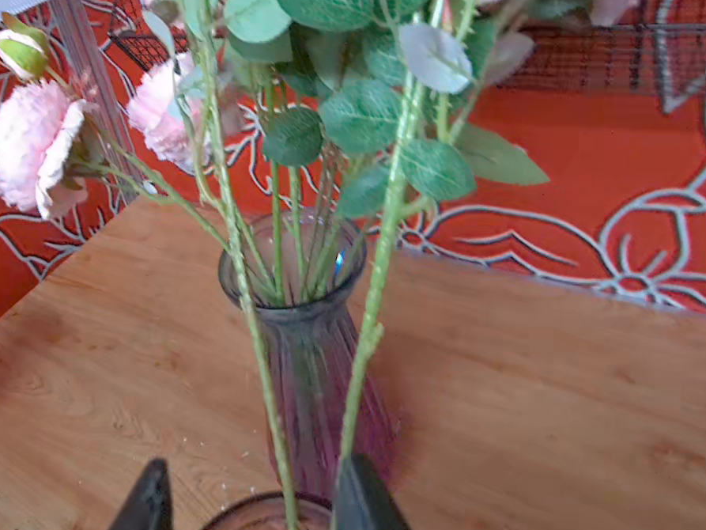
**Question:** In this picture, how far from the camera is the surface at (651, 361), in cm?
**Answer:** 55.1 cm.

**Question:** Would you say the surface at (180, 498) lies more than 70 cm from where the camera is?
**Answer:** No.

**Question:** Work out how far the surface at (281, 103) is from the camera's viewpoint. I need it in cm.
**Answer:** 30.2 cm.

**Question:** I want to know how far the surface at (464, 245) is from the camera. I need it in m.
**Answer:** 0.682 m.

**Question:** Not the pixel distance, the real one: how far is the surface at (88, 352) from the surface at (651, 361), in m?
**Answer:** 0.584 m.

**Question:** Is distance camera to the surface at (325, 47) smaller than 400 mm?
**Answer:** Yes.

